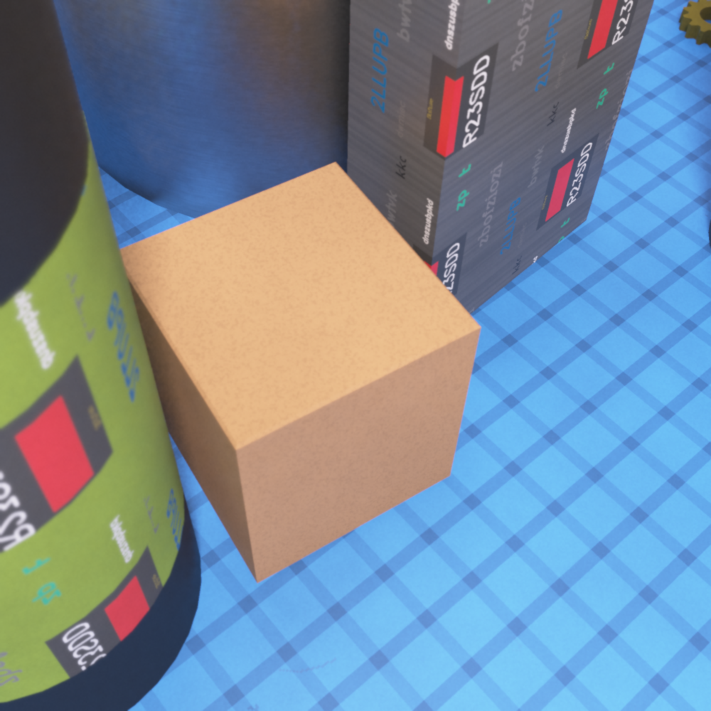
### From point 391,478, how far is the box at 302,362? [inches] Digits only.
2.4

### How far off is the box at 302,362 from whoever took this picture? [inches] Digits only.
8.7

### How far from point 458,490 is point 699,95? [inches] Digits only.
8.9

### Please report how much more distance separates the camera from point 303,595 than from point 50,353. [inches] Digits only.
4.9

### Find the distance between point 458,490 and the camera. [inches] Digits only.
11.3

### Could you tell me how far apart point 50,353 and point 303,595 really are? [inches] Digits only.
5.7

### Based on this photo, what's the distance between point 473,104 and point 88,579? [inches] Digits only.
5.8

